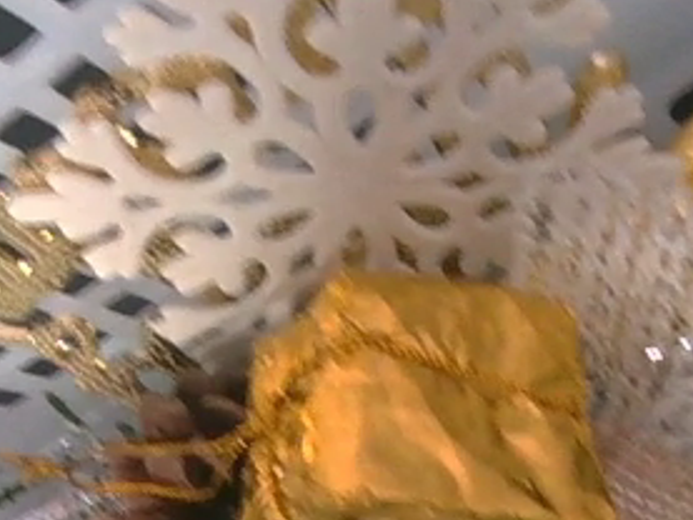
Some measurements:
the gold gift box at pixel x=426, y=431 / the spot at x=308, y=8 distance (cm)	5
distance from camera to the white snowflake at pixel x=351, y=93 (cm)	12
